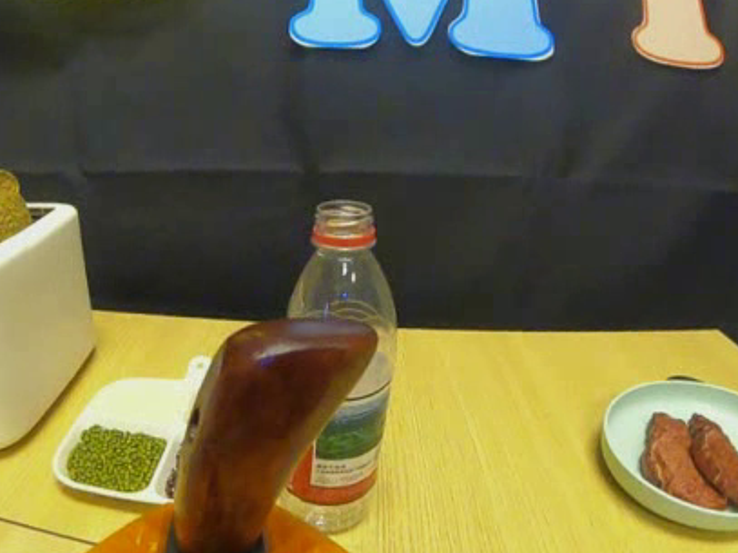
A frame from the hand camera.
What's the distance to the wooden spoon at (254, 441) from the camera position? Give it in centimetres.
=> 9.5 cm
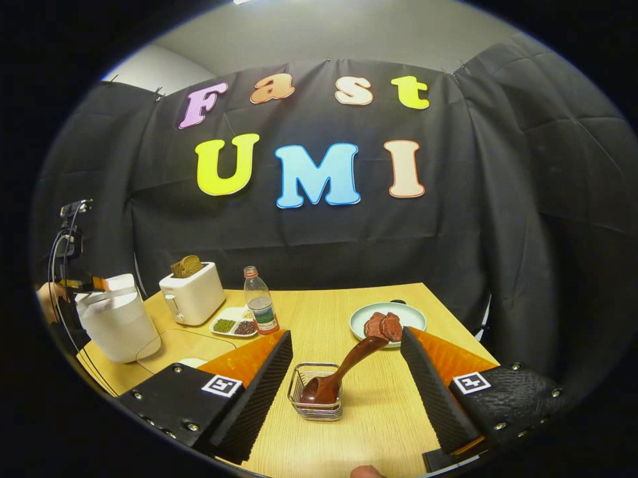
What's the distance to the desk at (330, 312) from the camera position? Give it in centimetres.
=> 61.0 cm
